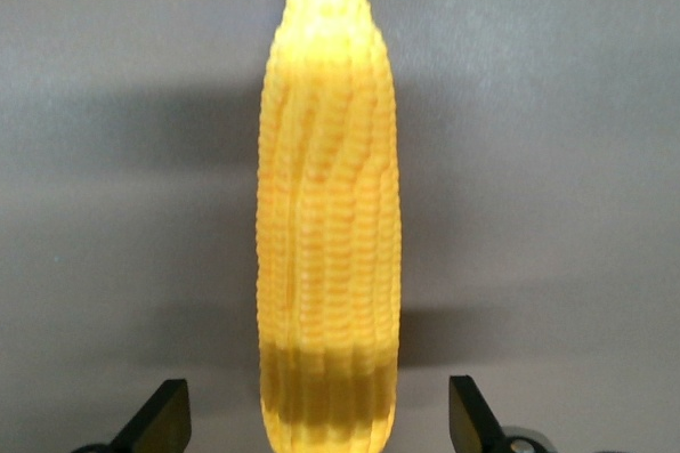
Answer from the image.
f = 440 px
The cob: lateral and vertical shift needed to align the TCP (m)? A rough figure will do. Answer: right: 0.00 metres, then up: 0.06 metres
